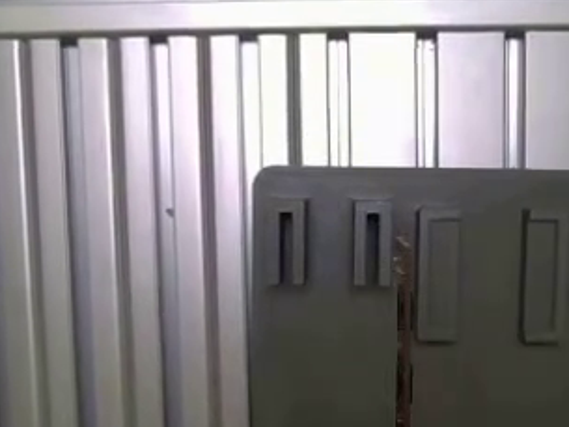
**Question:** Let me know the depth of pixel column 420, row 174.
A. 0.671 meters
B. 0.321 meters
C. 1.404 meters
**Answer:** B

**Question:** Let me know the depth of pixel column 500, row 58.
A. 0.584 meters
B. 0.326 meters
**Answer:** B

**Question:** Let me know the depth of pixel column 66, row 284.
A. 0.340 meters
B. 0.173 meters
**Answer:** A

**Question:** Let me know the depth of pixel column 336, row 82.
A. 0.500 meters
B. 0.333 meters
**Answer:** B

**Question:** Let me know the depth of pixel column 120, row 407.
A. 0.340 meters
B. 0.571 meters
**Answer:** A

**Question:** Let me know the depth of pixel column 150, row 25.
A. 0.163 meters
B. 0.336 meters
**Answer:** B

